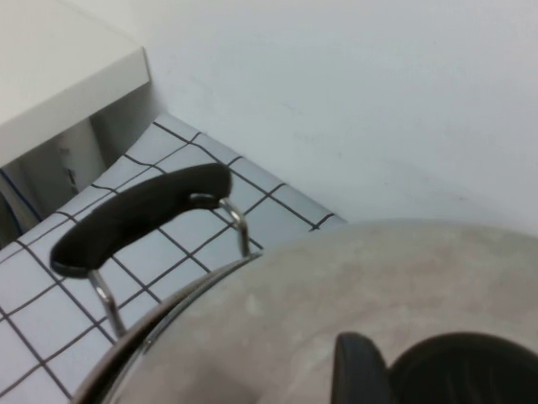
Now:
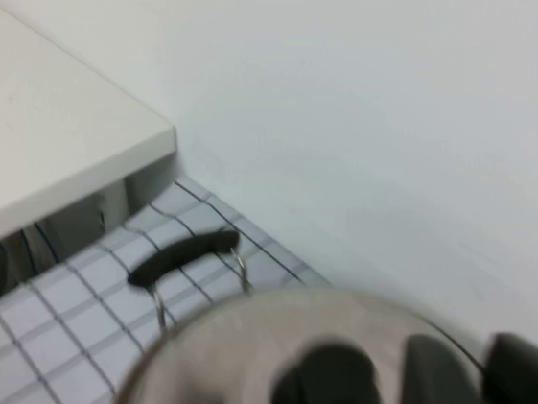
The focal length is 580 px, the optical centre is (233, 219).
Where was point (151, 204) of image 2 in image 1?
[126, 154]
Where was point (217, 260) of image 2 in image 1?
[213, 218]
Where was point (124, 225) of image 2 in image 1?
[93, 185]
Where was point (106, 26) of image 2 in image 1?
out of view
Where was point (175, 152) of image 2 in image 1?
[148, 82]
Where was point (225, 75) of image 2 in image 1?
out of view
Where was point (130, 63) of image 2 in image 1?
out of view
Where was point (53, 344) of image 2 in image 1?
[0, 354]
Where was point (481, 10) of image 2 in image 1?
out of view
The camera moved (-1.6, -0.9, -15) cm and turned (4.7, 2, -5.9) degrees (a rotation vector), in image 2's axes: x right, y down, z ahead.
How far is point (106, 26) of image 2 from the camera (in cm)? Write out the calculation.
Match in image 1: out of view, so can't triangulate
Depth by eye ≈ 66.7 cm
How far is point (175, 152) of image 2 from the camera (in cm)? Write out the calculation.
Match in image 1: (148, 82)
Lens distortion: small
Corrected for the turn = (148, 82) rotated by (-4.7, -2, 5.9) degrees = (141, 122)
Shift in x = 141 − 175 = -34 px
Pixels from centre = 141 − 233 = -92 px
Depth = (focal length × move right − pixels from centre × move ahead) ÷ shift = (580 × (-1.6) − (-92) × (-15)) ÷ (-34) = (-928 − 1380) ÷ (-34) = -2308 ÷ (-34) = 67.9 cm
